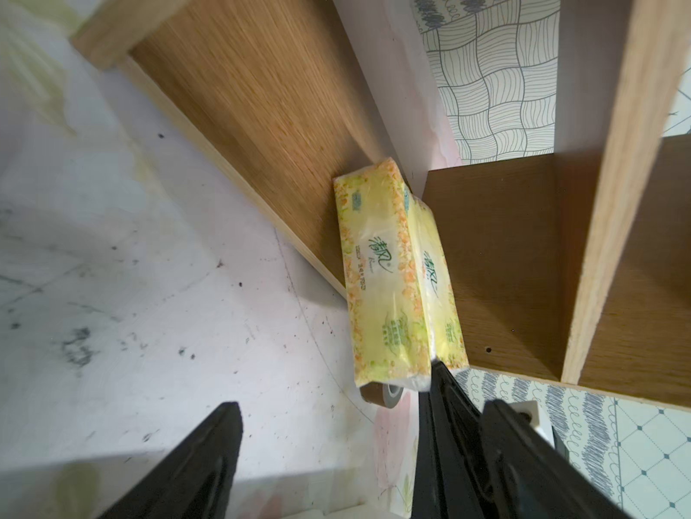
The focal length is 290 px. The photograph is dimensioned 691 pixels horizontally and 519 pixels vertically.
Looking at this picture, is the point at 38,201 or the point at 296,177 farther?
the point at 296,177

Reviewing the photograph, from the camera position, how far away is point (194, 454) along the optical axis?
7.4 cm

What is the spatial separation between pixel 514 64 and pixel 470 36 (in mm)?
88

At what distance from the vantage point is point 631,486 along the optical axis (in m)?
0.436

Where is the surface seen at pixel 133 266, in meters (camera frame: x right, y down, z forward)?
(-0.090, 0.003, 0.129)

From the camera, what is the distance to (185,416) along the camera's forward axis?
0.148m

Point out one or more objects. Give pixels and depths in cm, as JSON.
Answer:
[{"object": "brown tape roll", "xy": [383, 395], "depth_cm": 27.0}]

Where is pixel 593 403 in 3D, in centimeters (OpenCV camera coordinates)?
(43.8, 23.7, 49.1)

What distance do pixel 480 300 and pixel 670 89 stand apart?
25.9 centimetres

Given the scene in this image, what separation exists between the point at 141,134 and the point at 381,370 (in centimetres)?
15.6

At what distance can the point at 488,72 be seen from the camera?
1.540ft

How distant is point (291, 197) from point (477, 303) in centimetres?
22.4

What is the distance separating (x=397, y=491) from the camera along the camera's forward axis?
356 mm

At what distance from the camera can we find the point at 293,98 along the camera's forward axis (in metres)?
0.173

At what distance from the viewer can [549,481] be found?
62 mm

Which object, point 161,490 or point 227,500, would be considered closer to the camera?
point 161,490

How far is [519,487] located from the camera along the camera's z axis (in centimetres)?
7.8

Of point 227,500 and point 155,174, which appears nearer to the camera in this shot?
point 227,500
